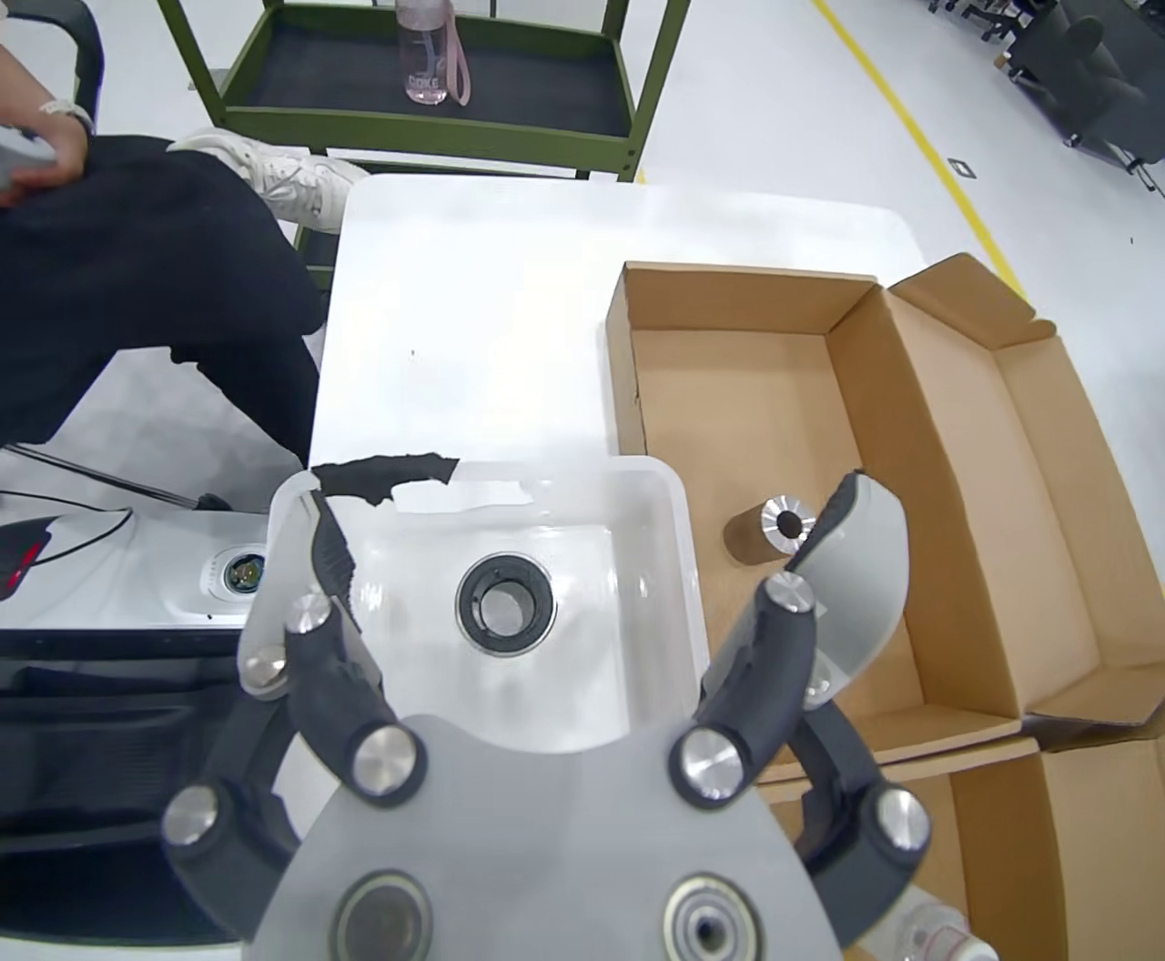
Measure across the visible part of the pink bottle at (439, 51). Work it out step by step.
Actual span ≈ 10.3 cm
Opposite edges: (399, 56), (462, 49)
Apparent span = √((462 − 399)² + (56 − 49)²) = 63 px
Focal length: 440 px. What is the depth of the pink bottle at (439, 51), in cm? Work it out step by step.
Distance = focal length × actual span / apparent span = 440 × 10.3 / 63 = 71.9 cm
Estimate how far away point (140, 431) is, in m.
0.834
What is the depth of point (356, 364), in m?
0.334
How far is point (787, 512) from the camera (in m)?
0.269
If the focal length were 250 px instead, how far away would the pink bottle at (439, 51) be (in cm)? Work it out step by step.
Distance = focal length × actual span / apparent span = 250 × 10.3 / 63 = 40.9 cm
